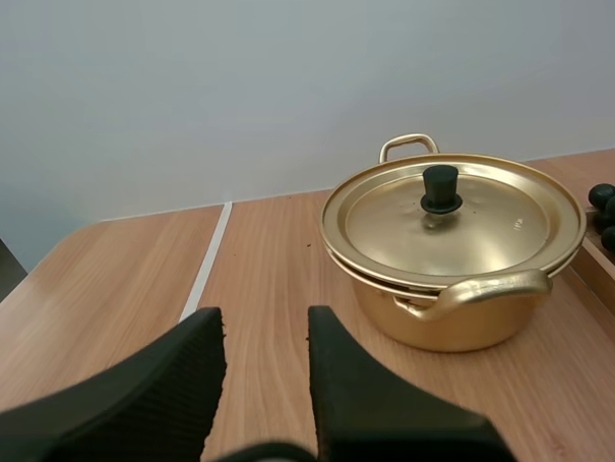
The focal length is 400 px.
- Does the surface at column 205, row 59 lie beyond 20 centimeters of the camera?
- Yes.
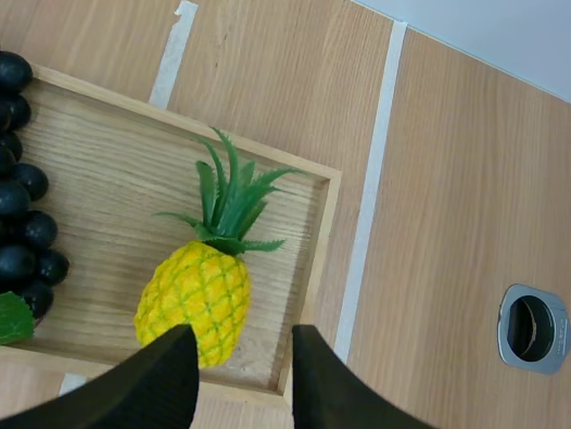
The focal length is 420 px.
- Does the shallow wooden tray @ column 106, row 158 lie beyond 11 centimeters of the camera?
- Yes.
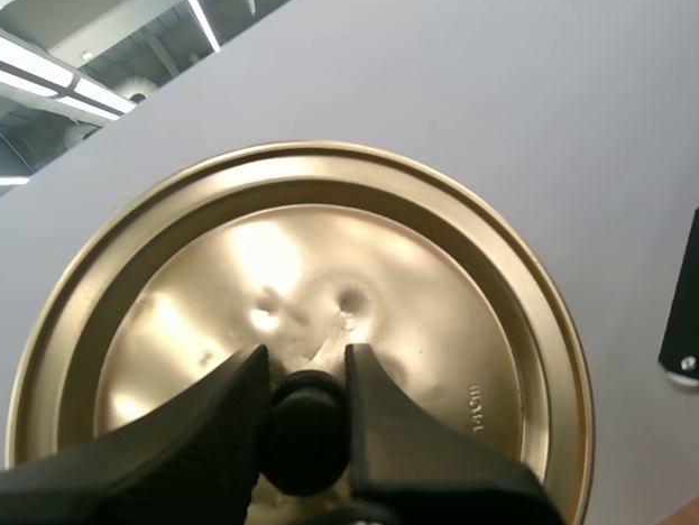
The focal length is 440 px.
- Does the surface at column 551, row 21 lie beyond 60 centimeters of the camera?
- No.
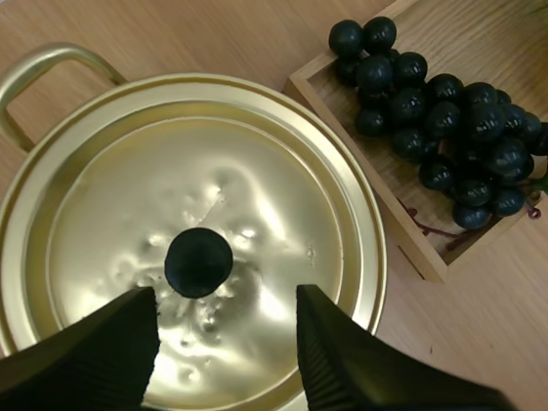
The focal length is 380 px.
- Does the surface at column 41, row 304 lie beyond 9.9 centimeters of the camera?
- Yes.
